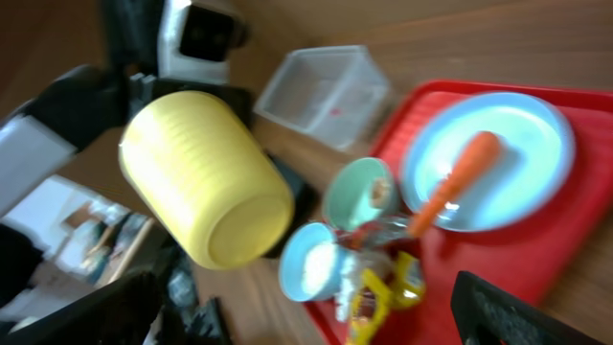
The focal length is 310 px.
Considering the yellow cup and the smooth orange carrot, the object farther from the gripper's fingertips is the smooth orange carrot.
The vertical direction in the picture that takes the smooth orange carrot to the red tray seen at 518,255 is down.
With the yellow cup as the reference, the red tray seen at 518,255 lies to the right in the picture.
